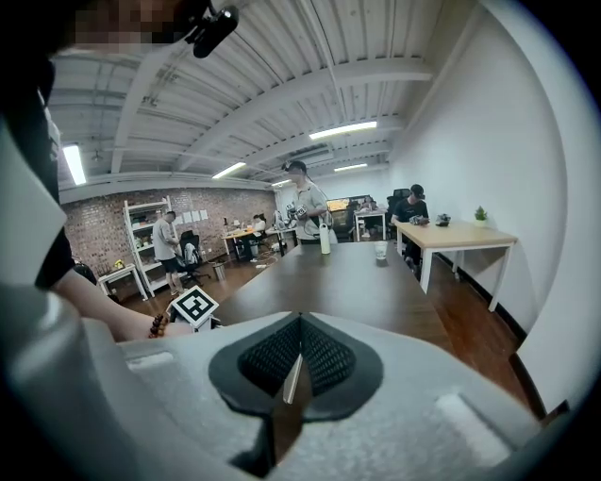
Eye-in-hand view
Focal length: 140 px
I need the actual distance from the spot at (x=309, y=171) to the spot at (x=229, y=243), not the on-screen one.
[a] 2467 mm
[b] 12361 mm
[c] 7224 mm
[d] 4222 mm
d
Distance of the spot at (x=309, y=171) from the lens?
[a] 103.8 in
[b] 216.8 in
b
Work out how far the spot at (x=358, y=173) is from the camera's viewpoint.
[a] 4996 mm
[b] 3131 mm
a
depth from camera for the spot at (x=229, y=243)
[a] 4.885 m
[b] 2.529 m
a
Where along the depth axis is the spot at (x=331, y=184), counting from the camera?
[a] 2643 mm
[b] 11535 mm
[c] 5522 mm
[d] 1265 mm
c
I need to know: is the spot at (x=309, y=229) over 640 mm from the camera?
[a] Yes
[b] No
a
